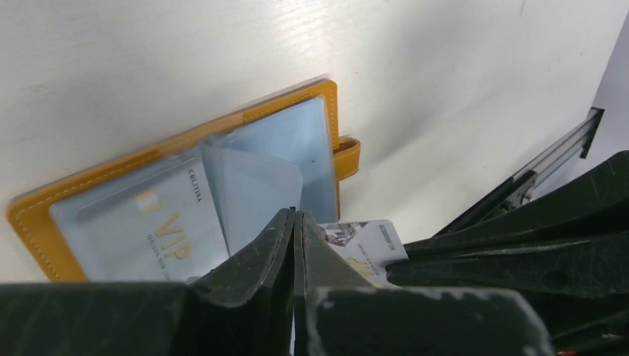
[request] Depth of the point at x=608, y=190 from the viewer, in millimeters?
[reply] ~157 millimeters.
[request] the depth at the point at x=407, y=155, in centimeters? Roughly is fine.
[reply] ~30 centimeters.
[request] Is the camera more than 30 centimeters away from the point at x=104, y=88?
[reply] No.
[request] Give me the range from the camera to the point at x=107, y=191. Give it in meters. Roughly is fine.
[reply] ~0.16 meters.
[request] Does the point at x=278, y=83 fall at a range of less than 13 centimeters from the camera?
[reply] No.
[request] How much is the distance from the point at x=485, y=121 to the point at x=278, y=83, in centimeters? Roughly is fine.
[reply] ~25 centimeters.
